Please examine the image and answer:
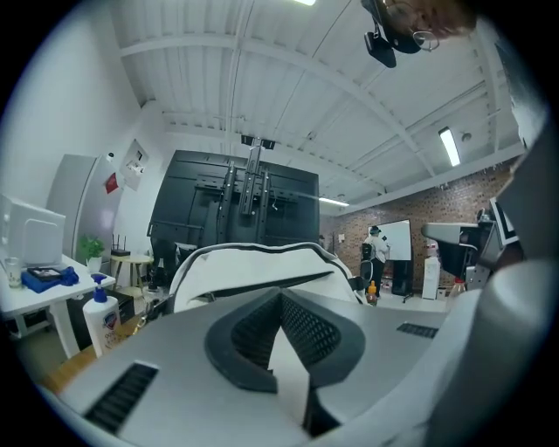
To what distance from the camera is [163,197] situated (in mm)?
745

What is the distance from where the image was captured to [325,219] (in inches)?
195.74

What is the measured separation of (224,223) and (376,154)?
3080 millimetres

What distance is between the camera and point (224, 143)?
2335 millimetres

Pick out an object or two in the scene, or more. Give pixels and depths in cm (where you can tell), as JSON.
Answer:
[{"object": "backpack", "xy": [254, 267], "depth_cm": 21.1}, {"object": "pump bottle", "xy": [100, 319]}]

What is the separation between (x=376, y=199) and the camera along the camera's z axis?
3.68 m

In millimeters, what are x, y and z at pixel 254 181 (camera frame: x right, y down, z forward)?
(-151, -261, 816)

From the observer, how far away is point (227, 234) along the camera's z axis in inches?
30.03

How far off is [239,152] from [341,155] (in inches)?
86.04

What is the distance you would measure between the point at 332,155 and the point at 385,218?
2.56 m

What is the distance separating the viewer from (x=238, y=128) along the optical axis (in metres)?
1.99

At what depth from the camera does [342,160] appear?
258.6 centimetres

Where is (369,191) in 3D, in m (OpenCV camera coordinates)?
(3.004, -0.997, 3.778)

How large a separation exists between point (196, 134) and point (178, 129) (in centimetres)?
36.7

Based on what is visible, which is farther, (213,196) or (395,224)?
(395,224)

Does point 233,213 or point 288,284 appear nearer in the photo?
point 288,284

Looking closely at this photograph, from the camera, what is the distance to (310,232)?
956mm

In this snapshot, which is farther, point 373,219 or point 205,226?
point 373,219
